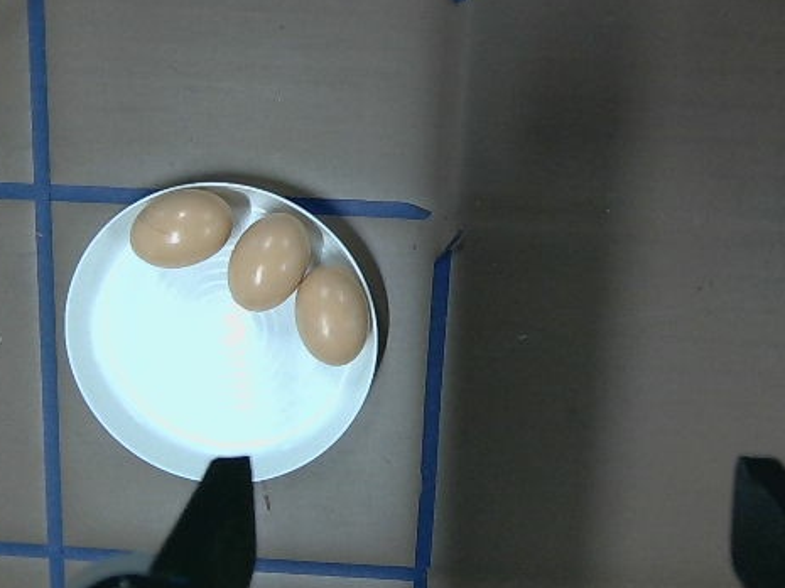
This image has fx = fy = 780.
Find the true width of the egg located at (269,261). 2.2 in
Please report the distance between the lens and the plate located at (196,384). 18.6 in
